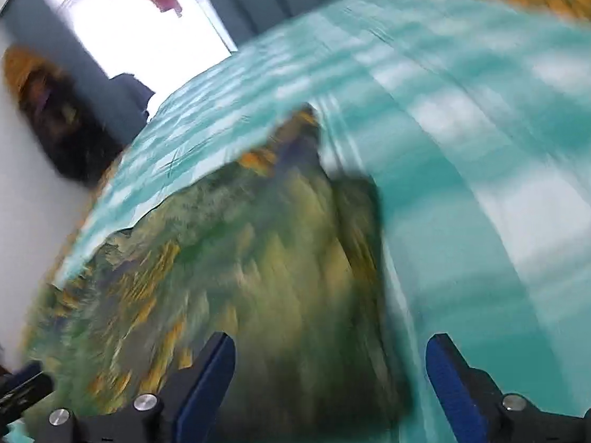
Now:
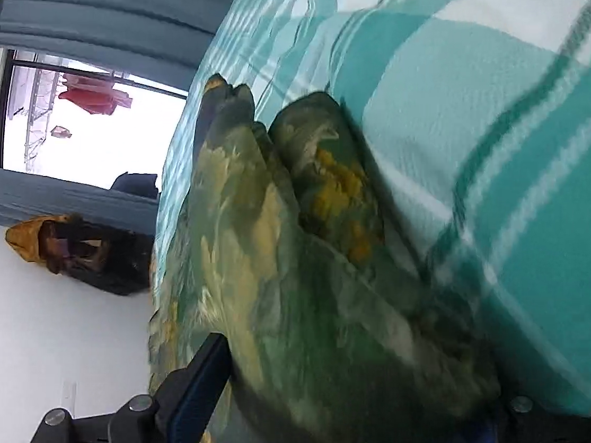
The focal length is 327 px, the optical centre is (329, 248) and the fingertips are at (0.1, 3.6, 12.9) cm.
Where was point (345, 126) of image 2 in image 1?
[374, 216]
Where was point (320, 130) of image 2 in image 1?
[362, 212]
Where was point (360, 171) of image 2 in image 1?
[374, 258]
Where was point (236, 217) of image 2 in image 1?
[317, 250]
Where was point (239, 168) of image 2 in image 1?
[321, 213]
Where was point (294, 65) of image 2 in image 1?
[354, 129]
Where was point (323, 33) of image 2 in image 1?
[393, 127]
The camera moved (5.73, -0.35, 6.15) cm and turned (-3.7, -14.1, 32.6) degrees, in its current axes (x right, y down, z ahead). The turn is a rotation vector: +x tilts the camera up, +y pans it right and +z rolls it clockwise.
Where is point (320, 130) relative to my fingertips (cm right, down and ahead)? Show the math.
In image 1: (362, 212)
Lens distortion: small
With the camera's turn undone = (362, 212) rotated by (3.7, 14.1, -32.6) degrees = (410, 153)
Parallax in x = 410 − 320 = 90 px
Pixels from centre = 410 − 329 = 81 px
Depth = (focal length × move right − pixels from centre × move ahead) / parallax = (327 × 5.73 − 81 × 6.15) / 90 = (1873.71 − 498.15) / 90 = 1375.56 / 90 = 15.3 cm
Right of the camera ≈ -0.4 cm
Down from the camera ≈ -5.8 cm
Offset = (right, down, depth) − fingertips = (-0.4, -5.8, 15.3) − (0.1, 3.6, 12.9) = (-0.5, -9.4, 2.4) cm
Between the fingers? no
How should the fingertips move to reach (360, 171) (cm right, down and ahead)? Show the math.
In image 1: (374, 258)
Lens distortion: small
With the camera's turn undone = (374, 258) rotated by (3.7, 14.1, -32.6) degrees = (448, 187)
Parallax in x = 448 − 360 = 88 px
Pixels from centre = 448 − 329 = 119 px
Depth = (focal length × move right − pixels from centre × move ahead) / parallax = (327 × 5.73 − 119 × 6.15) / 88 = (1873.71 − 731.85) / 88 = 1141.86 / 88 = 13.0 cm
Right of the camera = (x − centre x) × depth / focal length = (360 − 329) × 13.0 / 327 = 1.2 cm
Down from the camera = (y − centre y) × depth / focal length = (171 − 248) × 13.0 / 327 = -3.1 cm
Offset = (right, down, depth) − fingertips = (1.2, -3.1, 13.0) − (0.1, 3.6, 12.9) = (1.1, -6.7, 0.1) cm
Between the fingers? no
